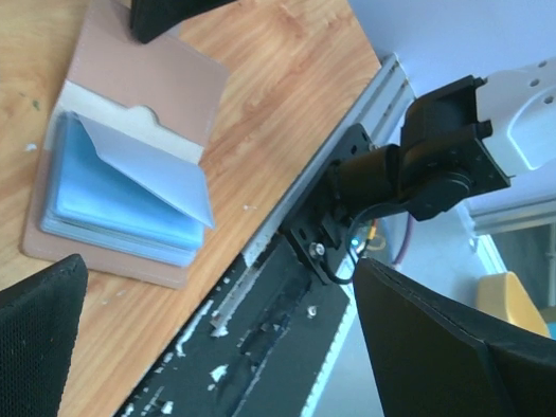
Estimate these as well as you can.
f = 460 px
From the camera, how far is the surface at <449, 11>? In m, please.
roughly 0.620 m
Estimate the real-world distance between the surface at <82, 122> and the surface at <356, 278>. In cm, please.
roughly 17.4 cm
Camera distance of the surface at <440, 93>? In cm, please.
roughly 37.7 cm
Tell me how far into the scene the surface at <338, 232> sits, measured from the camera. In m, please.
roughly 0.422 m
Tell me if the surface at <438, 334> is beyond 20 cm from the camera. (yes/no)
no
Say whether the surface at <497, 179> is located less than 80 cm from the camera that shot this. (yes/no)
yes
